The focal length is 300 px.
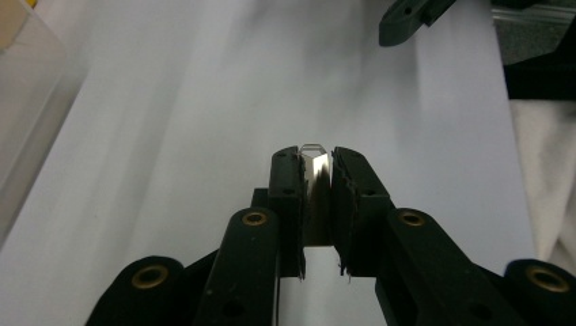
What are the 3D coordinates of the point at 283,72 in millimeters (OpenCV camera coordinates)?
(-3, -60, 195)

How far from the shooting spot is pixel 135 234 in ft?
0.51

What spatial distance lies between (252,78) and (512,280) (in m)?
0.17

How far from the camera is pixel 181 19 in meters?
0.21

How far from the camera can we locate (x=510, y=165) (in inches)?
6.73

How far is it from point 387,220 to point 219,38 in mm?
184

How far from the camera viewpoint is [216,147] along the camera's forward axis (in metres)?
0.17

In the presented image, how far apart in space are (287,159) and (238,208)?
2.94 inches

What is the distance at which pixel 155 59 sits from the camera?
19.9 cm

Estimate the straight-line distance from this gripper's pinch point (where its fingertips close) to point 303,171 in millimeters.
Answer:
20

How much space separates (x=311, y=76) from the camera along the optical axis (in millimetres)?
194

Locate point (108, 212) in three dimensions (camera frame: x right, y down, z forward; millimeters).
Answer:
(-98, 27, 159)

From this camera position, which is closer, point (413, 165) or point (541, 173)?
point (413, 165)

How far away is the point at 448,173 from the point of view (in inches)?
6.65

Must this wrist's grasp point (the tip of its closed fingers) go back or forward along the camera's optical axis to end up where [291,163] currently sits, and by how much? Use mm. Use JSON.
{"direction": "back", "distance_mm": 20}

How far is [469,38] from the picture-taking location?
0.21 metres

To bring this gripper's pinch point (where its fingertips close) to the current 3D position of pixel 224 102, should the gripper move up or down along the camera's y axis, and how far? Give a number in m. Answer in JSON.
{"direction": "up", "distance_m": 0.046}

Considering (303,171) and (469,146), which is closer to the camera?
(303,171)

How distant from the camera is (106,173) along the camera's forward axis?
0.551 ft

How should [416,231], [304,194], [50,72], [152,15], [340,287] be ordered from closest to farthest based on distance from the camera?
1. [416,231]
2. [304,194]
3. [340,287]
4. [50,72]
5. [152,15]

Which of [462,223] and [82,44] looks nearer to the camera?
[462,223]

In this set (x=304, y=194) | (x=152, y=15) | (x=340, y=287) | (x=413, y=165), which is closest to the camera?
(x=304, y=194)

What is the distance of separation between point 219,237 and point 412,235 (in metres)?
0.11

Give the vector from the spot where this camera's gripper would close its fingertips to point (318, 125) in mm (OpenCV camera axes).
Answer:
(9, -30, 67)

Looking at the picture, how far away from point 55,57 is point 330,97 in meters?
0.19

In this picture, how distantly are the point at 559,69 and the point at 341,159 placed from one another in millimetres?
265

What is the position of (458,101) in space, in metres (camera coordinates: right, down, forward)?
(0.109, -0.040, 0.187)
